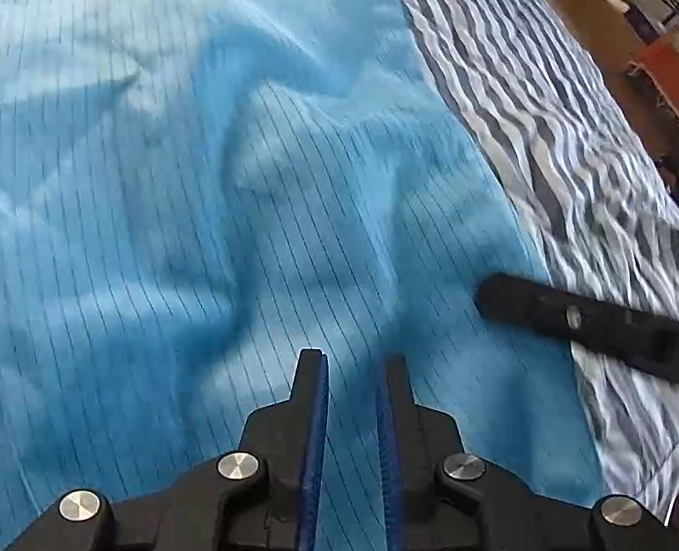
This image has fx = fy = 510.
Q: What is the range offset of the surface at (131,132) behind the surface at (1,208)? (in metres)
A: Estimated 0.029m.
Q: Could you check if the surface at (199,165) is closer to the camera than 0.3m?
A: yes
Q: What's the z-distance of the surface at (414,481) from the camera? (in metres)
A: Looks like 0.081m.
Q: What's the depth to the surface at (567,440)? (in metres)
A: Roughly 0.163m from the viewpoint.
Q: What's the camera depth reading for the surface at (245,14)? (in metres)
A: Maybe 0.204m.
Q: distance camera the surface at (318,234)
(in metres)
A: Its depth is about 0.171m.
